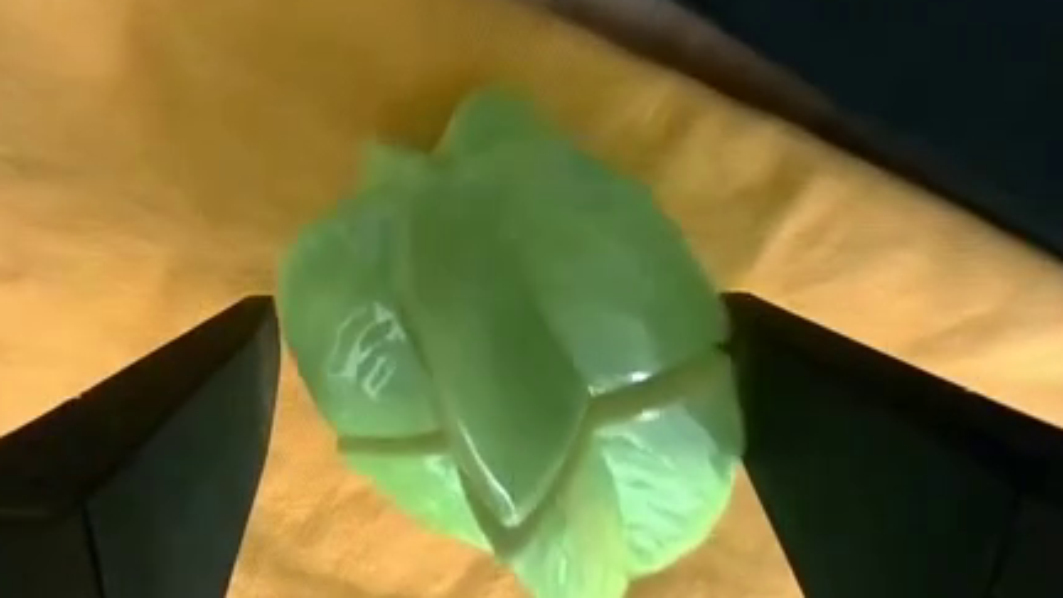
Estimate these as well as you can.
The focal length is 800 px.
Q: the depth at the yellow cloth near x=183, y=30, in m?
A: Around 0.106m.
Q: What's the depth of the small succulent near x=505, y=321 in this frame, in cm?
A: Around 8.8cm.
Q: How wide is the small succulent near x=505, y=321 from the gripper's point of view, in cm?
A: Around 5.8cm.
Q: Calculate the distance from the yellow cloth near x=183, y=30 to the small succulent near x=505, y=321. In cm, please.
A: Around 5.8cm.
